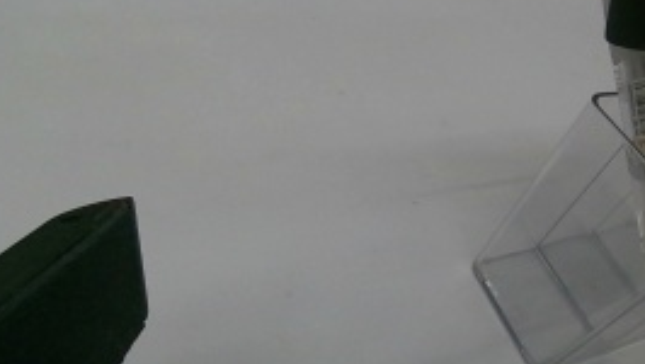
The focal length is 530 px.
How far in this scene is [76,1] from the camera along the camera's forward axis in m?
0.32

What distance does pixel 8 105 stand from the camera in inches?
10.00

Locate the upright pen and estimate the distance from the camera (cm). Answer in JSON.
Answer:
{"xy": [641, 112], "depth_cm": 15.9}

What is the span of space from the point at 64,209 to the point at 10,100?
0.07m

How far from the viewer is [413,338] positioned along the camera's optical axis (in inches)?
8.40

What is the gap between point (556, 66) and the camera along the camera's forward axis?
0.39 meters

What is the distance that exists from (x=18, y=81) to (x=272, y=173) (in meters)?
0.13

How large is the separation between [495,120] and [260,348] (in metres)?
0.21

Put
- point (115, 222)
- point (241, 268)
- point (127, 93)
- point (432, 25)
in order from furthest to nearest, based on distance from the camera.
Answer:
point (432, 25)
point (127, 93)
point (241, 268)
point (115, 222)

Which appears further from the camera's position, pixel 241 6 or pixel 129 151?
pixel 241 6

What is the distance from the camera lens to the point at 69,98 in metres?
0.27

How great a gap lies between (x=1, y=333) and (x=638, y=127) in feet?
0.57

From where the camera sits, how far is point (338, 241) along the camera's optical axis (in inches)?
9.45

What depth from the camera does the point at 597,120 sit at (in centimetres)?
16.8

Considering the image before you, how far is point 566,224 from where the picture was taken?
0.620 feet

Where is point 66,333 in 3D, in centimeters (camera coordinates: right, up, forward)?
(-3.4, -2.0, 7.1)

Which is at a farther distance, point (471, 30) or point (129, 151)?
point (471, 30)

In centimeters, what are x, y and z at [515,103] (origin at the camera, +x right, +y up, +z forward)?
(12.9, 5.2, 34.4)
